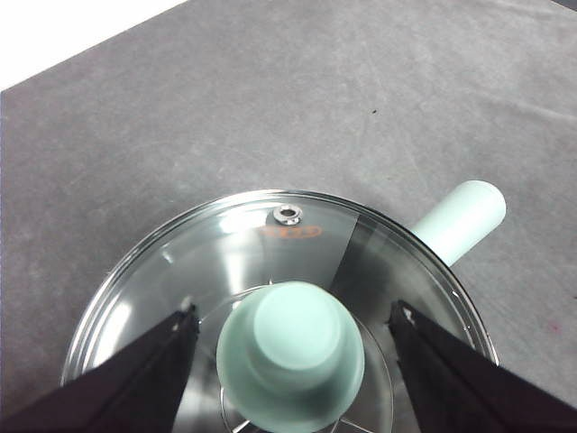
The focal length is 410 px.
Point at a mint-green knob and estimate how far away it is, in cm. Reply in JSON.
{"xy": [291, 356], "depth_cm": 11.5}
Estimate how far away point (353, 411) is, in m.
0.160
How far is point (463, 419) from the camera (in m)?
0.080
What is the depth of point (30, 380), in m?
0.274
